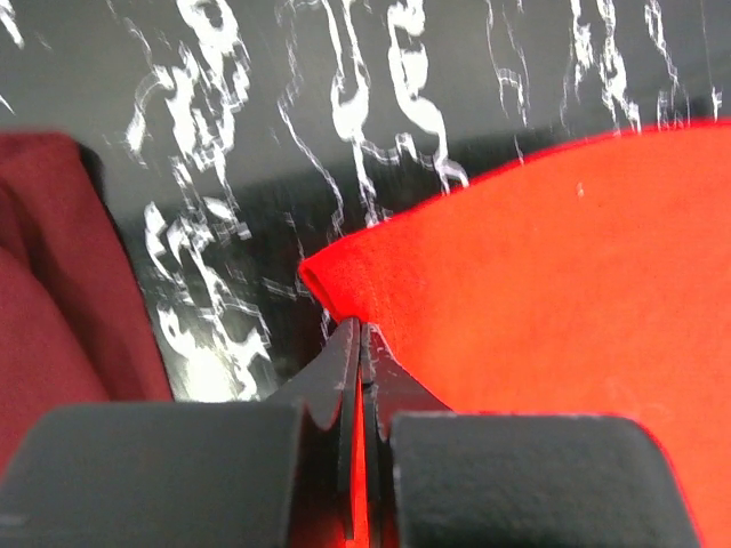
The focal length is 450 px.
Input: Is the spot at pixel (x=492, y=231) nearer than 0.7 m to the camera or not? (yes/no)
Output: Yes
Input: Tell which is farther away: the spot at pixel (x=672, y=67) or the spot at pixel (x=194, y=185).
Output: The spot at pixel (x=672, y=67)
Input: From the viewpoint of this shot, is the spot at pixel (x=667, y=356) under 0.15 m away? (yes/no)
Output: No
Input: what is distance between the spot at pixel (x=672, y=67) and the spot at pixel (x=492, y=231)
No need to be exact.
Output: 0.17 m
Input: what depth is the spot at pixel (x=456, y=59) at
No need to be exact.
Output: 0.26 m
